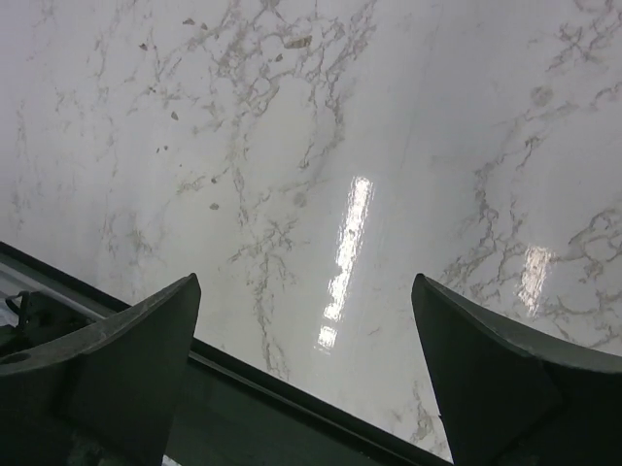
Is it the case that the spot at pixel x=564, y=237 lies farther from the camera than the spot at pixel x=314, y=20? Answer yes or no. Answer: No
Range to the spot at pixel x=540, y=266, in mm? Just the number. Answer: 263
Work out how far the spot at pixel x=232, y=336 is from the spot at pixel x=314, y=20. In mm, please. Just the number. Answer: 298
